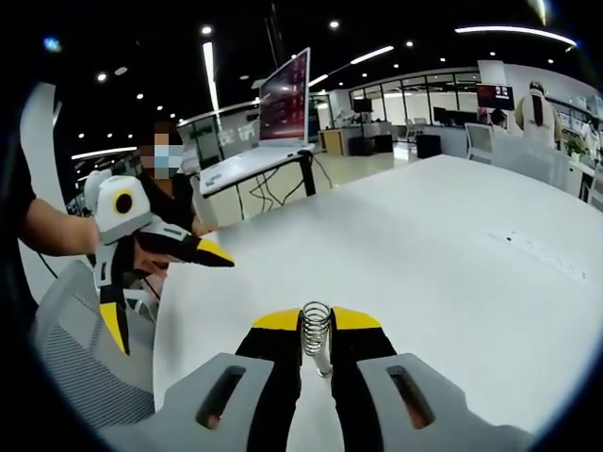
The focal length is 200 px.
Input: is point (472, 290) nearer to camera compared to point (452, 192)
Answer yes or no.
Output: Yes
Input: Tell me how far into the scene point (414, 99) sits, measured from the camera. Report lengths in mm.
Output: 4260 mm
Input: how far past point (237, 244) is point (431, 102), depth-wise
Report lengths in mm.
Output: 3528 mm
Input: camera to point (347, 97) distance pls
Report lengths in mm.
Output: 5283 mm
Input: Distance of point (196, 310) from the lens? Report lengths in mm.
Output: 251 mm
